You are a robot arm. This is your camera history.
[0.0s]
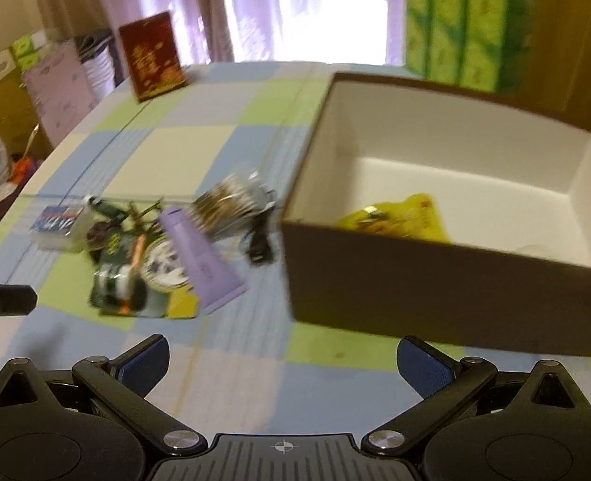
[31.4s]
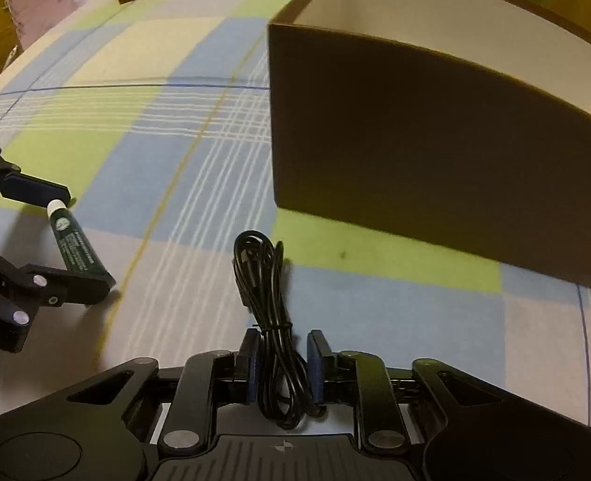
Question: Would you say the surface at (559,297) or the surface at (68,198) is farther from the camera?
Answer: surface at (68,198)

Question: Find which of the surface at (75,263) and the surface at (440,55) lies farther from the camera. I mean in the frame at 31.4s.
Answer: surface at (75,263)

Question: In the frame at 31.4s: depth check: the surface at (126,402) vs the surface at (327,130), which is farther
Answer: surface at (327,130)

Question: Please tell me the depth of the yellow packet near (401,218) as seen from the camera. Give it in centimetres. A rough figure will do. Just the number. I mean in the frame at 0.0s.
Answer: 34

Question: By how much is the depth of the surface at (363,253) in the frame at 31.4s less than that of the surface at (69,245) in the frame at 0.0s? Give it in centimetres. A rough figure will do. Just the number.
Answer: 15

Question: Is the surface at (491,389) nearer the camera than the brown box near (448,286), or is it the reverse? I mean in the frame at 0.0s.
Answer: surface at (491,389)

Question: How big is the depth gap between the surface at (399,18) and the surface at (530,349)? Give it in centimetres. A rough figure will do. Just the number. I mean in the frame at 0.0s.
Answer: 96

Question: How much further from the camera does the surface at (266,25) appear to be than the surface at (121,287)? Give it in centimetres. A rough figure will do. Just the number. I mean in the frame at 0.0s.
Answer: 107

